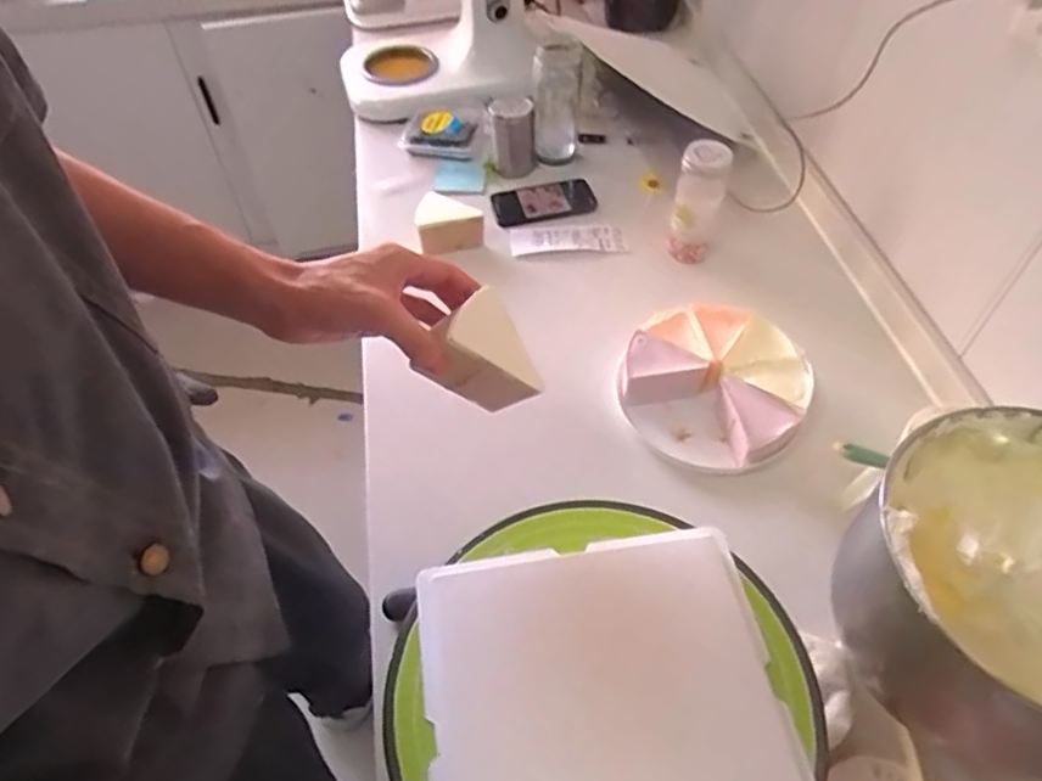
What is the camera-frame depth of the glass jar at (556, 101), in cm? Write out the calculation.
Edges: (560, 38), (554, 165)
Actual size across the view ≈ 18.6 cm
Size in the image = sqrt((560 - 554)^2 + (165 - 38)^2) = 127 px
Focal length ≈ 700 px
Distance = focal length * actual size / size in the image = 700 * 18.6 / 127 = 102.5 cm
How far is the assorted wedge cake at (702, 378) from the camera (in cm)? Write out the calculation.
Edges: (615, 388), (813, 388)
Actual size across the view ≈ 21.7 cm
Size in the image = 813 - 615 = 198 px
Distance = focal length * actual size / size in the image = 700 * 21.7 / 198 = 76.7 cm
